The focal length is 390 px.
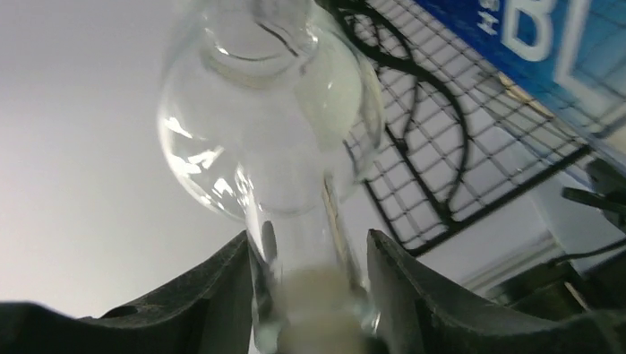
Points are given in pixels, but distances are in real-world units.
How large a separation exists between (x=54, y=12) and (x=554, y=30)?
0.469m

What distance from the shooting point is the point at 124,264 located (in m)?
0.558

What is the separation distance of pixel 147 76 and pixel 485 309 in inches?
17.52

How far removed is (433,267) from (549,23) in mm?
535

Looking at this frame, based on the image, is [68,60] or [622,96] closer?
[622,96]

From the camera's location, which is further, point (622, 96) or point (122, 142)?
point (122, 142)

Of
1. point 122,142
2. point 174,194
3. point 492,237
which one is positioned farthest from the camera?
point 492,237

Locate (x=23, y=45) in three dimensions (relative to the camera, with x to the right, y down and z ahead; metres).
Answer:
(-0.310, -0.141, 0.419)

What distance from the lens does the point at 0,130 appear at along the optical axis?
1.506ft

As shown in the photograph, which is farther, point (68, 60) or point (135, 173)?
point (135, 173)

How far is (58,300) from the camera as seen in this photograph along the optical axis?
1.905ft

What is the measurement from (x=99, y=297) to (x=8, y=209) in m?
0.178

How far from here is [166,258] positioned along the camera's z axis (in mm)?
559

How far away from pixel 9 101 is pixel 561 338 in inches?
21.99

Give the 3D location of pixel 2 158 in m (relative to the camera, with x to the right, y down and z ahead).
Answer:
(-0.380, -0.023, 0.474)

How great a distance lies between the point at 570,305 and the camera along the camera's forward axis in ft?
0.734

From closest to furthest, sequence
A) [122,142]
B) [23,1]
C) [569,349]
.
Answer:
[569,349], [23,1], [122,142]

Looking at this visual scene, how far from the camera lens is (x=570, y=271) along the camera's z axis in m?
0.239

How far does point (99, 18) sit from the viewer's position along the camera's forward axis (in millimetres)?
411

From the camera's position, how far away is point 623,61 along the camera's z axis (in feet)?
0.275

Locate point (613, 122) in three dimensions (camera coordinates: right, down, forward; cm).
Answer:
(7.3, -1.3, 9.3)

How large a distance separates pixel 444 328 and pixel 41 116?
52.0cm

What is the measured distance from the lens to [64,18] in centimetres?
40.9
